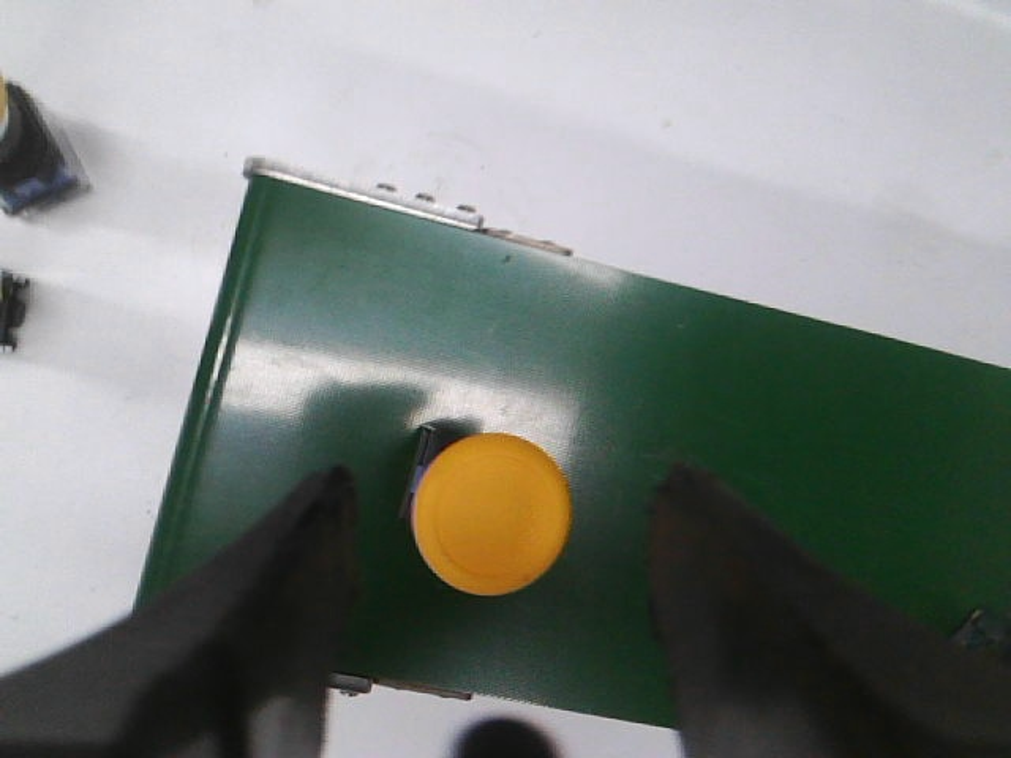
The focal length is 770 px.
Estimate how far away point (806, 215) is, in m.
0.354
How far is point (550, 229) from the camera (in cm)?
33.4
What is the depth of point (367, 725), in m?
0.313
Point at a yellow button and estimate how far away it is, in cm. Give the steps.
Pixel: (493, 504)
Edge pixels: (492, 433), (492, 594)
Apparent span = 594 − 433 = 161 px
True span ≈ 3.8 cm
Depth = focal length × true span / apparent span = 770 × 3.8 / 161 = 18.2 cm
